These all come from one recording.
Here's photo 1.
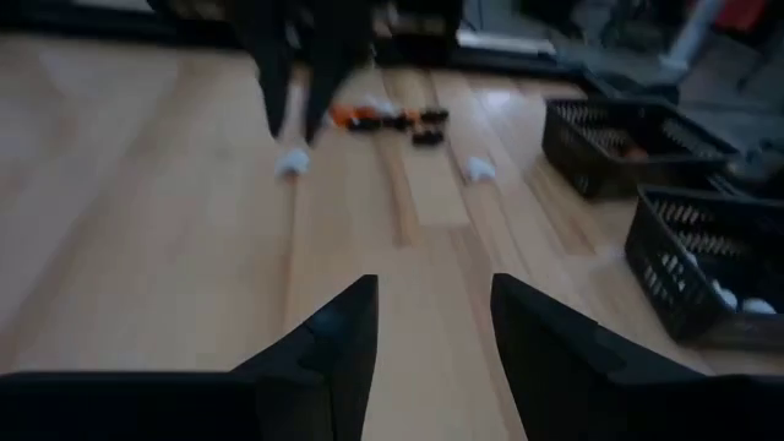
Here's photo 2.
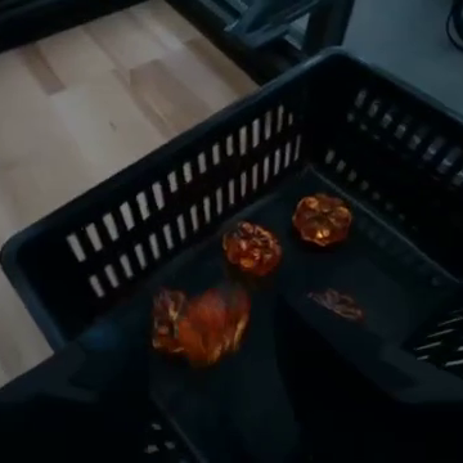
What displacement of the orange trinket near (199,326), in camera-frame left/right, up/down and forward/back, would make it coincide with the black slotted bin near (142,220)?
left by 2.0 centimeters / up by 3.6 centimeters / forward by 0.7 centimeters
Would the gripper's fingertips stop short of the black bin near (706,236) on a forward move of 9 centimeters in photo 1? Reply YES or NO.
YES
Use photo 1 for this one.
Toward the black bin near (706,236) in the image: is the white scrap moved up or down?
down
